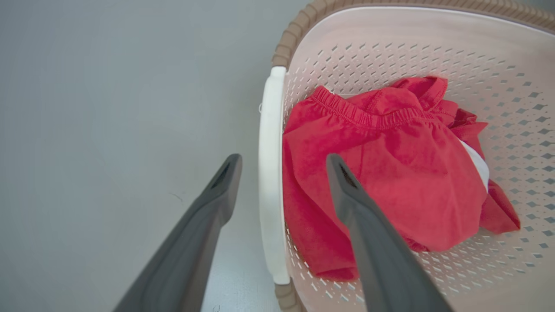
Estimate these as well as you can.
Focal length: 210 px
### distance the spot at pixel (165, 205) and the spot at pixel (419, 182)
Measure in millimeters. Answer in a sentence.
Taking depth into account, the spot at pixel (165, 205) and the spot at pixel (419, 182) are 240 millimeters apart.

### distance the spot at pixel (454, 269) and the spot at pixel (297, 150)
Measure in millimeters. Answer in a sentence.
Taking depth into account, the spot at pixel (454, 269) and the spot at pixel (297, 150) are 186 millimeters apart.

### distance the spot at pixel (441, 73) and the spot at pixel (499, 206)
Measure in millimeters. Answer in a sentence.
Taking depth into account, the spot at pixel (441, 73) and the spot at pixel (499, 206) are 151 millimeters apart.

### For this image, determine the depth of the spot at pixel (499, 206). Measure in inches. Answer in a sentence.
The spot at pixel (499, 206) is at a depth of 8.1 inches.

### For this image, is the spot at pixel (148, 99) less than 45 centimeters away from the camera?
Yes.

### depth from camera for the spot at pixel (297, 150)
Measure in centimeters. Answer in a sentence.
Along the camera's viewing axis, the spot at pixel (297, 150) is 18.5 centimeters out.

